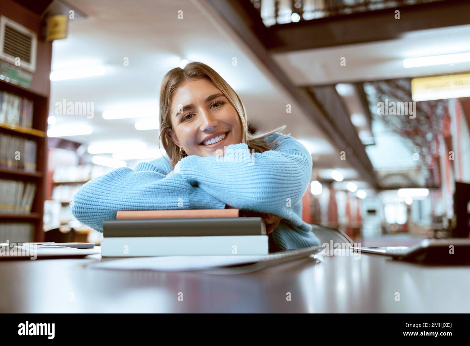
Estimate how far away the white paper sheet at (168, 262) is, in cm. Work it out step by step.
Opposite edges: (88, 264), (254, 263)
True span: about 24.8 cm
Span in pixels = sqrt((254 - 88)^2 + (264 - 263)^2) = 166 px
Focal length: about 380 px
Distance from the camera = focal length * true span / span in pixels = 380 * 24.8 / 166 = 56.8 cm
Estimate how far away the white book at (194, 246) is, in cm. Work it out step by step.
Opposite edges: (101, 246), (268, 244)
True span: about 27.4 cm
Span in pixels = sqrt((268 - 101)^2 + (246 - 244)^2) = 167 px
Distance from the camera = focal length * true span / span in pixels = 380 * 27.4 / 167 = 62.3 cm
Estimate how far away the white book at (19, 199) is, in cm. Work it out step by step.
Opposite edges: (20, 181), (17, 212)
True span: about 26.9 cm
Span in pixels = sqrt((20 - 17)^2 + (212 - 181)^2) = 31 px
Distance from the camera = focal length * true span / span in pixels = 380 * 26.9 / 31 = 329.7 cm
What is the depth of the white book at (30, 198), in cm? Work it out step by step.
Opposite edges: (31, 183), (28, 212)
True span: about 26.3 cm
Span in pixels = sqrt((31 - 28)^2 + (212 - 183)^2) = 29 px
Distance from the camera = focal length * true span / span in pixels = 380 * 26.3 / 29 = 344.6 cm
